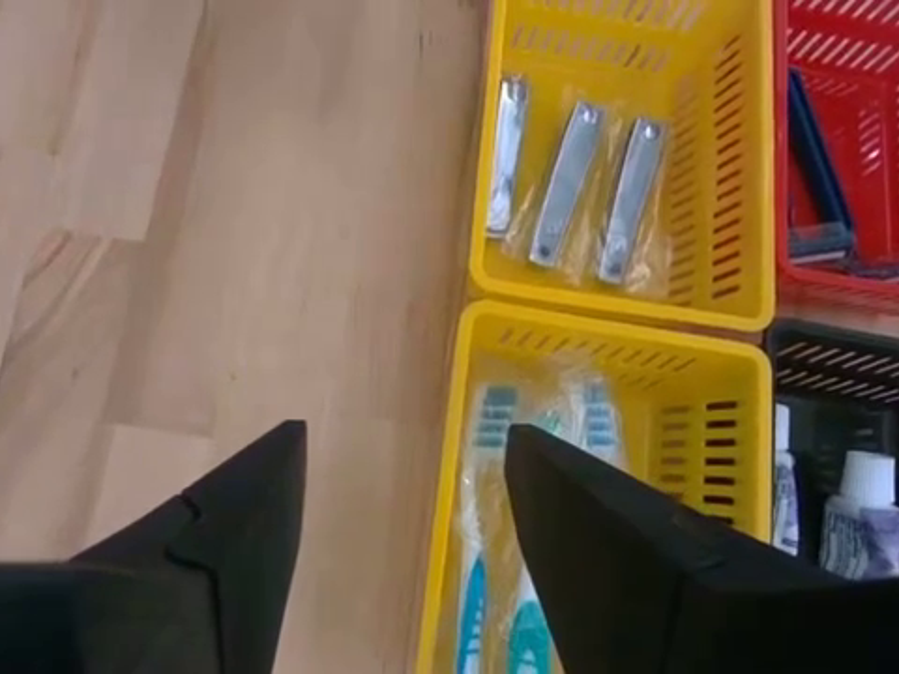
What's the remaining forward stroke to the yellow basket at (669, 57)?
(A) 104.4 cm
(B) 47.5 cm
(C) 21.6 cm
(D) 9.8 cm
C
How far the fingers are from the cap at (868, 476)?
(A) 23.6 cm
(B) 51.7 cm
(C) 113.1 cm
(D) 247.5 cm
A
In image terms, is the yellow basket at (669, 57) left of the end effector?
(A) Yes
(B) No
B
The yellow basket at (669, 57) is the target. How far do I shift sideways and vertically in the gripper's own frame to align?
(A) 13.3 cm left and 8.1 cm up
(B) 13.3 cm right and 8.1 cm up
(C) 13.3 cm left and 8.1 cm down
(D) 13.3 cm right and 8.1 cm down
B
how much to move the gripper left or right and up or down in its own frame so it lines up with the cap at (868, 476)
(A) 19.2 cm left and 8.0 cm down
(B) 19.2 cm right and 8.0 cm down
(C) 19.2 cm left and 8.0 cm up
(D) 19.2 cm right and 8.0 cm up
B
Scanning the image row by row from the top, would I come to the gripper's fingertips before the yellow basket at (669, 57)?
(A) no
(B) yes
A
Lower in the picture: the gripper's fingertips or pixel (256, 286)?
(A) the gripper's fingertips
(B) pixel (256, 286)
A
